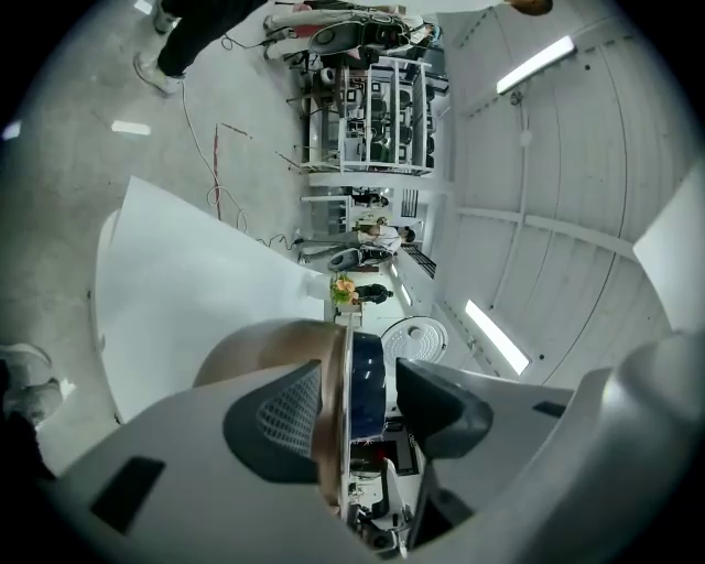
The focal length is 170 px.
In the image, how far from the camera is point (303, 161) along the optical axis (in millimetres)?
2160

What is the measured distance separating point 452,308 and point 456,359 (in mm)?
1038

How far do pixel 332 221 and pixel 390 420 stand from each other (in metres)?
5.692

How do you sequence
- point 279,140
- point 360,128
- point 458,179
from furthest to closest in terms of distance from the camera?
point 458,179, point 360,128, point 279,140

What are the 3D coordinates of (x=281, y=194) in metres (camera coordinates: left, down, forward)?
(0.874, -0.999, 1.703)

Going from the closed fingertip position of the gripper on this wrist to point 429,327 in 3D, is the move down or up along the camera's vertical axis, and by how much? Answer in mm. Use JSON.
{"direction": "down", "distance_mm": 107}

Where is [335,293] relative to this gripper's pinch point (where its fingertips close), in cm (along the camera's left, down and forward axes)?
(7.2, -1.5, 38.0)

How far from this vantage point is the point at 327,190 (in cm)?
295.8

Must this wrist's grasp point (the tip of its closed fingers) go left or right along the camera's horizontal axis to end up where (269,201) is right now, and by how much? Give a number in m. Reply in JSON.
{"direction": "left", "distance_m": 0.890}

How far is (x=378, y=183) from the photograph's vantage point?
8.823ft

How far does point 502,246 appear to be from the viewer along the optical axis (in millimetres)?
1870

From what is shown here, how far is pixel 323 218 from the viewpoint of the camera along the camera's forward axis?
3106 mm

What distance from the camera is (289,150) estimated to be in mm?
1666

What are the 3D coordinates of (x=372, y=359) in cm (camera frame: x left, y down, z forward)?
(-3.3, 16.6, 32.8)

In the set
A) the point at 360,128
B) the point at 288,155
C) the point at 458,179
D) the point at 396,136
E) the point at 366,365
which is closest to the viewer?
the point at 366,365

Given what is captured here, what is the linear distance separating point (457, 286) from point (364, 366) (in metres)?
3.376

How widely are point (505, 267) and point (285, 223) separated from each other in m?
2.969

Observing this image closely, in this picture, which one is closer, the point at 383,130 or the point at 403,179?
the point at 383,130

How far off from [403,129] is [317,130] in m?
1.358

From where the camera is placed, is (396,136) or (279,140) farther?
(396,136)

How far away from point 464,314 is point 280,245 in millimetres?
3214

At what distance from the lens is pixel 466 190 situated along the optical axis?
2569 mm

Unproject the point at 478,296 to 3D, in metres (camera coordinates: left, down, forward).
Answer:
(-2.012, 0.271, 2.393)

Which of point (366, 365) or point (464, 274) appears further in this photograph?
point (464, 274)

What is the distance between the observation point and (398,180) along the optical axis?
2660mm

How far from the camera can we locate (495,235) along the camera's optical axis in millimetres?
2008

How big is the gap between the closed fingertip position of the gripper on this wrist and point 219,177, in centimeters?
134.0
